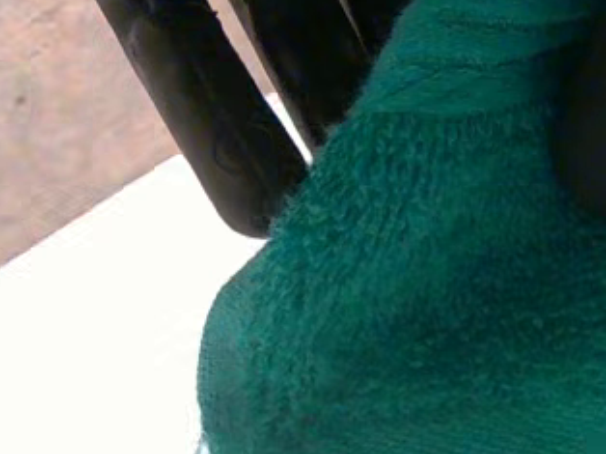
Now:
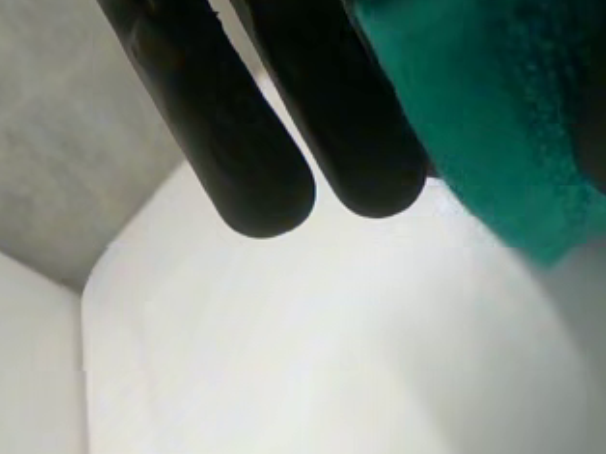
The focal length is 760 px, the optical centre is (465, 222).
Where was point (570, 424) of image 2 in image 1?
out of view
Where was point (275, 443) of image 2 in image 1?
out of view
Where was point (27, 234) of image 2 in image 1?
out of view
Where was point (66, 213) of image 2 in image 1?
out of view
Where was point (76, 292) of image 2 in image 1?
out of view
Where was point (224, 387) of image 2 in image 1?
out of view
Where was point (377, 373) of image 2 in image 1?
out of view
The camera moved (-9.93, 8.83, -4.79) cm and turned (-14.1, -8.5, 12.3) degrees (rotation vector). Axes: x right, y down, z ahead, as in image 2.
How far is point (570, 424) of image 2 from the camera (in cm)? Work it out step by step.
Same point in image 1: out of view, so can't triangulate
Depth ≈ 26.7 cm
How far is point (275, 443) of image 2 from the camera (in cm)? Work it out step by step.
Same point in image 1: out of view, so can't triangulate
Depth ≈ 36.7 cm
